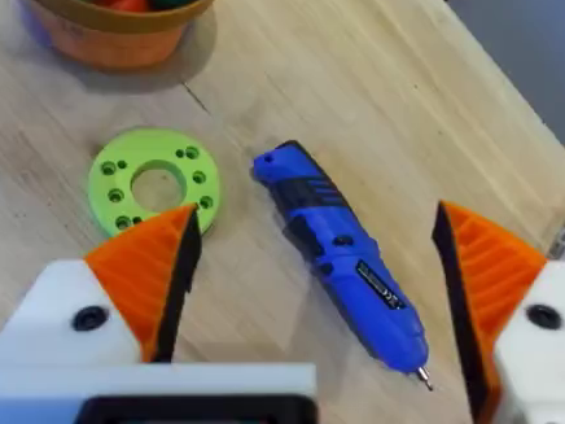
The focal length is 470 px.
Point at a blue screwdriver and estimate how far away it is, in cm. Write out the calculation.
Position in the image: (338, 262)
Edges: (270, 150), (421, 369)
Span in the image = √((421 − 270)² + (369 − 150)²) = 266 px
Real span ≈ 20.3 cm
Depth = focal length × real span ÷ span in the image = 470 × 20.3 ÷ 266 = 35.9 cm
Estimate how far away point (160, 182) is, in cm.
34.5
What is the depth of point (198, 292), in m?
0.341
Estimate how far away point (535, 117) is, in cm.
55.6
